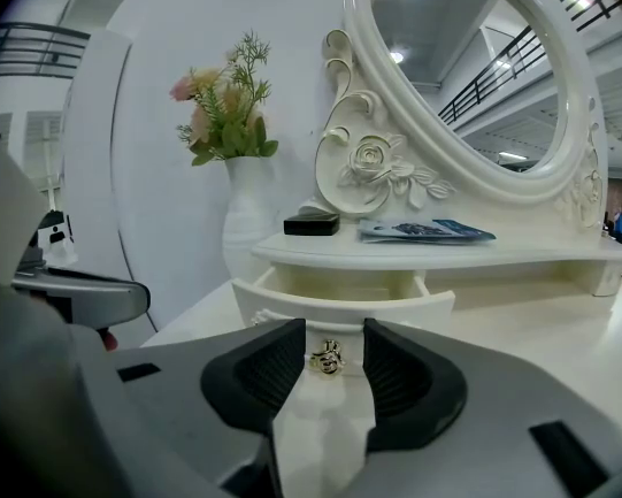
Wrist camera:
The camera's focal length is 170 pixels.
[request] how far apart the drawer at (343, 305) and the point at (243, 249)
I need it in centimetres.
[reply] My estimate is 19.7 centimetres.
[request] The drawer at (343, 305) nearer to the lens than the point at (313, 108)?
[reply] Yes
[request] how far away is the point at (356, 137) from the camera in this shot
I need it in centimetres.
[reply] I'd estimate 21.5 centimetres.
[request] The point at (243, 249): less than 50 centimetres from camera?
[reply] Yes
